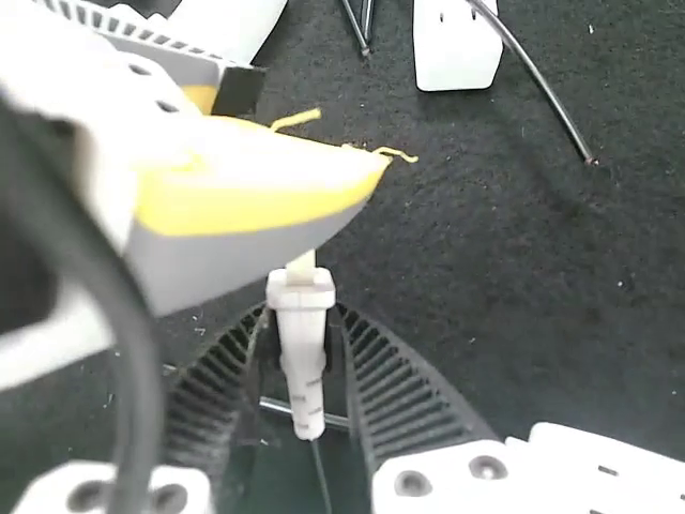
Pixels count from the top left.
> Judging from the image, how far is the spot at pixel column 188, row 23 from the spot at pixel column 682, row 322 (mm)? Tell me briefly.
It comes to 209 mm.
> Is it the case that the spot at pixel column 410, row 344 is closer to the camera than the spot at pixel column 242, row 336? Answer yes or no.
no
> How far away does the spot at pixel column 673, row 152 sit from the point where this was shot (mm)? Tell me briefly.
The spot at pixel column 673, row 152 sits about 181 mm away.
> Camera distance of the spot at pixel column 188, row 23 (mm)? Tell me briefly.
Roughly 191 mm from the viewpoint.
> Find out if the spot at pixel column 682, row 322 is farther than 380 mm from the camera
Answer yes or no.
no
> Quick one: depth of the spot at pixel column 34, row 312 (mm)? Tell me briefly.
66 mm.
